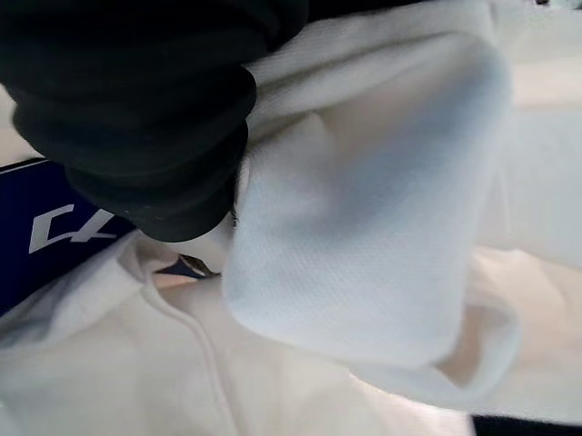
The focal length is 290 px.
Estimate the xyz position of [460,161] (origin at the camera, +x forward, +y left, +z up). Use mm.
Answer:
(70, -44, 17)

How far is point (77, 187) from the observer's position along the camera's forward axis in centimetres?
6.2

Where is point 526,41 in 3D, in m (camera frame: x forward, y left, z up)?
(0.172, -0.149, 0.115)

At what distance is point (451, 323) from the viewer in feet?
0.21

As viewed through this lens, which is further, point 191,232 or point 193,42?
point 191,232

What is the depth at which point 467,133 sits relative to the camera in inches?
2.74

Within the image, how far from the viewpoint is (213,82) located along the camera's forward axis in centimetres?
6.8

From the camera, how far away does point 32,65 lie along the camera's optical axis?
1.50 inches

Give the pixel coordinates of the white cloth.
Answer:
(365, 228)

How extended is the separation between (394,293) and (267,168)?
0.04 m

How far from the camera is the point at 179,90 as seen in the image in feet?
0.18

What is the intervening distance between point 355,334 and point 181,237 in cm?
5.0

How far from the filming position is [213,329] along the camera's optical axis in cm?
16.0

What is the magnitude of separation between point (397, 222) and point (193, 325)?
13.1 cm

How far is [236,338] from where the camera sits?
0.16 m
